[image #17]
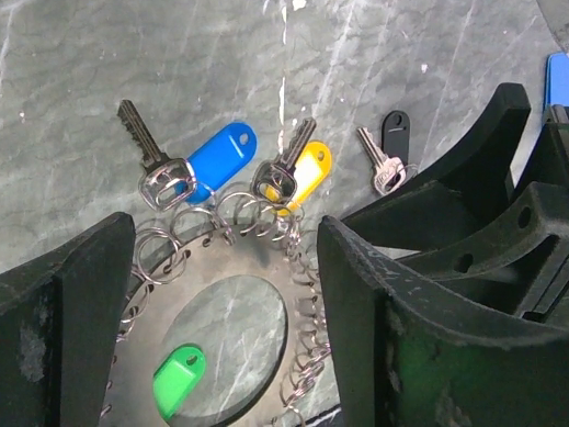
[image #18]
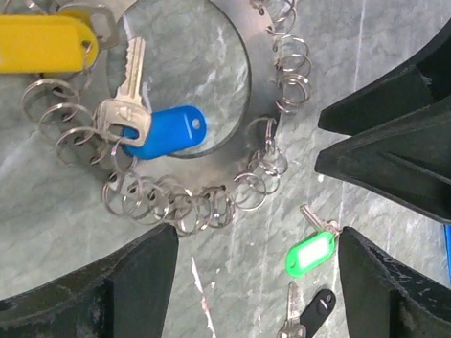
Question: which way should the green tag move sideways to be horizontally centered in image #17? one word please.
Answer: right

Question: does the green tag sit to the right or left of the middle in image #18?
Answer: right

